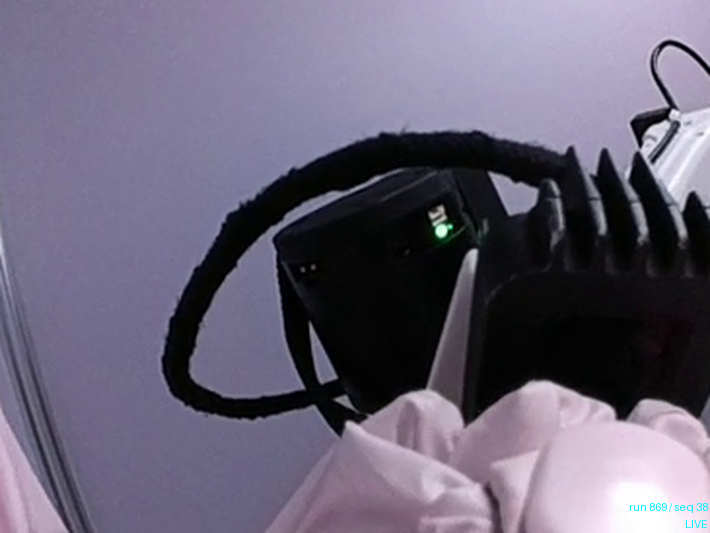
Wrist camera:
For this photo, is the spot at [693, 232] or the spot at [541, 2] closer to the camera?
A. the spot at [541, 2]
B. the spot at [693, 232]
B
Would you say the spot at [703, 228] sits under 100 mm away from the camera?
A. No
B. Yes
B
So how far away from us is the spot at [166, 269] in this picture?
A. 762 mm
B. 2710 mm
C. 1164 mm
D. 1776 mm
A
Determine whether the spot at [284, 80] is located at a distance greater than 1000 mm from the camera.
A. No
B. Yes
A
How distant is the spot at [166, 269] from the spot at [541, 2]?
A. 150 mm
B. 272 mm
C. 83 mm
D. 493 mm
D
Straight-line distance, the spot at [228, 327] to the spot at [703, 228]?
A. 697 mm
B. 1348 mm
A
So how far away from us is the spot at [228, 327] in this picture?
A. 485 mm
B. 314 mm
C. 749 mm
C
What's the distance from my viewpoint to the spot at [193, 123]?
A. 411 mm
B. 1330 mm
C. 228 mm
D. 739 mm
D
